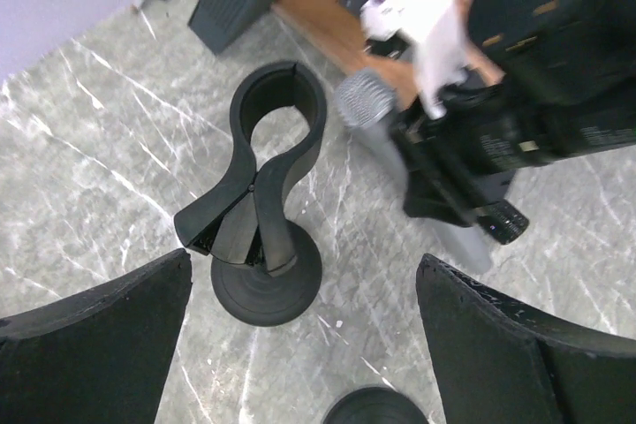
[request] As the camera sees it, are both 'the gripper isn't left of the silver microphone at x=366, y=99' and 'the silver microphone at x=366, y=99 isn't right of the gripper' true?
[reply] no
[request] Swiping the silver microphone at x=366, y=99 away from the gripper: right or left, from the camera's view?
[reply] right
